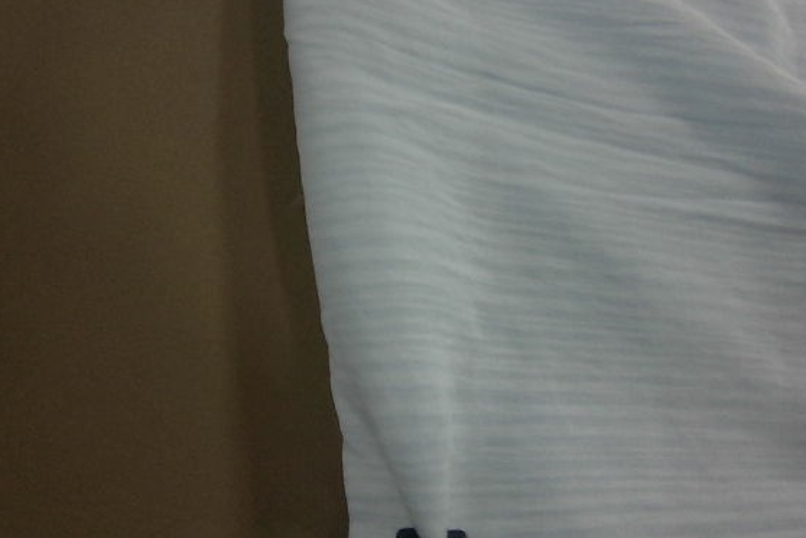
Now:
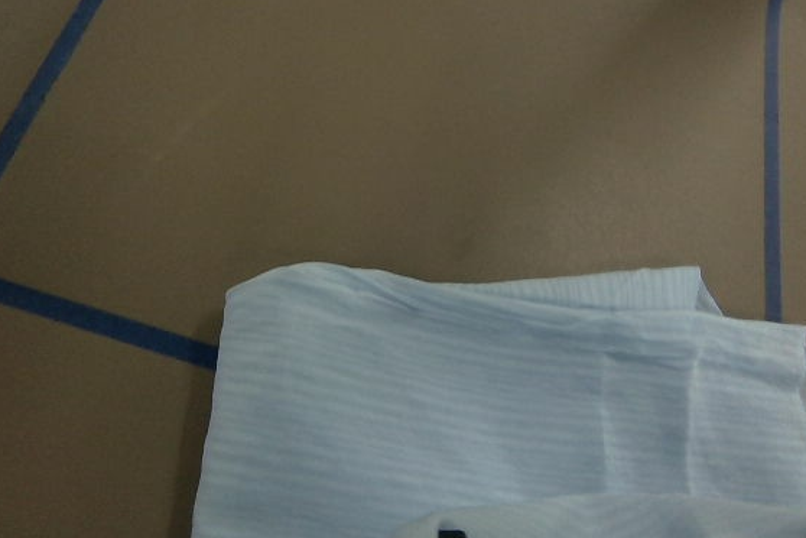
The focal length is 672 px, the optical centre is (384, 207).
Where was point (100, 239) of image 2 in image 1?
out of view
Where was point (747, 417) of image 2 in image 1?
out of view
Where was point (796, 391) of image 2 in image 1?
out of view
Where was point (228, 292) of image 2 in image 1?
out of view
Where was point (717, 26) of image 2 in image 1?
out of view
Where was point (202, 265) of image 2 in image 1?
out of view
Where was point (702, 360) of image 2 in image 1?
out of view
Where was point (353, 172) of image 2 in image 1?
out of view
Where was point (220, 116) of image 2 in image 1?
out of view
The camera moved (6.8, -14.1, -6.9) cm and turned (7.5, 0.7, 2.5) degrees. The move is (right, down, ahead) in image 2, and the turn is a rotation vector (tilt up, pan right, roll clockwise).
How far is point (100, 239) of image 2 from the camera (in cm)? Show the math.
Match in image 1: out of view, so can't triangulate
Depth ≈ 30.8 cm
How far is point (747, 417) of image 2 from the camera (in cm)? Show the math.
Match in image 1: out of view, so can't triangulate
Depth ≈ 33.6 cm
